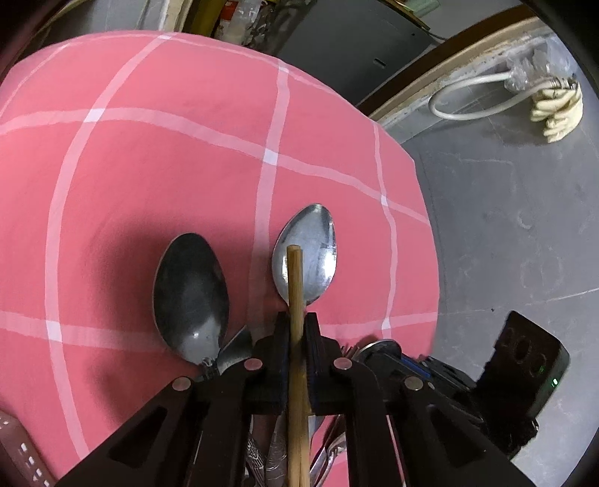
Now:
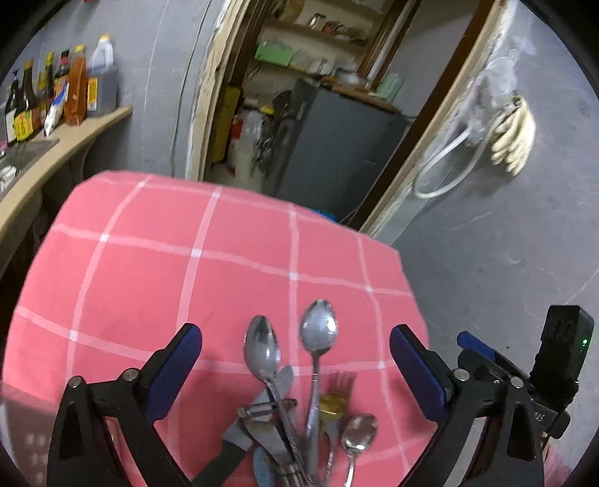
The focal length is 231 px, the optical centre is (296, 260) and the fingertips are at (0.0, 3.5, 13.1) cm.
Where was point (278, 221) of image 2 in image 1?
[258, 74]
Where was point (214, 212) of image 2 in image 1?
[149, 55]
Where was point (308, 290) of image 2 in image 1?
[294, 185]
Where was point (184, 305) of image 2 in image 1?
[58, 202]
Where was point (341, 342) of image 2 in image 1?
[338, 282]
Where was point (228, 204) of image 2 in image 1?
[179, 45]
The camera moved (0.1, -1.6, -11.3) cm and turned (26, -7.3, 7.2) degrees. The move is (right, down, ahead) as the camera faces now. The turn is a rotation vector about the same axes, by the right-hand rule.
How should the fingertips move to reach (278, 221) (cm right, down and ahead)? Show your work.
In image 1: (258, 74)
Lens distortion: too large to triangulate
Depth ~ 29.2 cm
Right of the camera = (x - centre x) * depth / focal length = (278 - 296) * 29.2 / 231 = -2.3 cm
Down from the camera = (y - centre y) * depth / focal length = (221 - 260) * 29.2 / 231 = -4.9 cm
From the fingertips = (right, down, depth) - fingertips = (-2.3, -4.9, 29.2) - (0.0, 3.5, 13.1) = (-2.3, -8.4, 16.1) cm
Is that point where the fingertips would close? no
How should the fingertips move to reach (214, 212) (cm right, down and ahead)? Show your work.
In image 1: (149, 55)
Lens distortion: too large to triangulate
Depth ~ 25.3 cm
Right of the camera ~ -9.5 cm
Down from the camera ~ -5.7 cm
From the fingertips = (right, down, depth) - fingertips = (-9.5, -5.7, 25.3) - (0.0, 3.5, 13.1) = (-9.5, -9.2, 12.2) cm
Is that point where the fingertips would close? no
